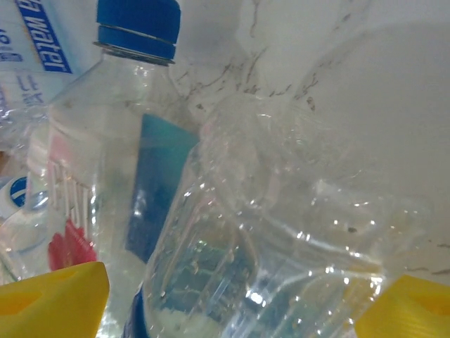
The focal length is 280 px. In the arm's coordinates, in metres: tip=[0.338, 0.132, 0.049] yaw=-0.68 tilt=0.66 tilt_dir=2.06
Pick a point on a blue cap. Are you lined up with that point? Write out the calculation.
Blue cap: at (141, 26)
Where the gripper would land if lowered vertically: (241, 266)
Error right in the picture ≈ -0.034 m
Error up in the picture ≈ 0.085 m
Picture right, in the arm's axes = (cos(yaw), sin(yaw)) = (cos(-0.68), sin(-0.68)) = (0.778, -0.629)
Picture up, in the arm's axes = (-sin(yaw), cos(yaw)) = (0.629, 0.778)
Move = error right × picture right + error up × picture up = -0.034 × (0.778, -0.629) + 0.085 × (0.629, 0.778) = (0.027, 0.088) m
New position = tip + move = (0.338, 0.132) + (0.027, 0.088) = (0.365, 0.220) m
Distance to move = √(0.027² + 0.088²) = 0.092 m
Lined up (within 0.02 m)? 0.092 ≥ 0.02, so no
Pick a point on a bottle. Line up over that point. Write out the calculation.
Bottle: at (125, 98)
Where the gripper would land if lowered vertically: (241, 266)
Error right in the picture ≈ -0.047 m
Error up in the picture ≈ 0.061 m
Picture right, in the arm's axes = (cos(yaw), sin(yaw)) = (cos(-0.68), sin(-0.68)) = (0.778, -0.629)
Picture up, in the arm's axes = (-sin(yaw), cos(yaw)) = (0.629, 0.778)
Move = error right × picture right + error up × picture up = -0.047 × (0.778, -0.629) + 0.061 × (0.629, 0.778) = (0.002, 0.077) m
New position = tip + move = (0.338, 0.132) + (0.002, 0.077) = (0.340, 0.209) m
Distance to move = √(0.002² + 0.077²) = 0.077 m
Already lined up (within 0.02 m)? 0.077 ≥ 0.02, so no
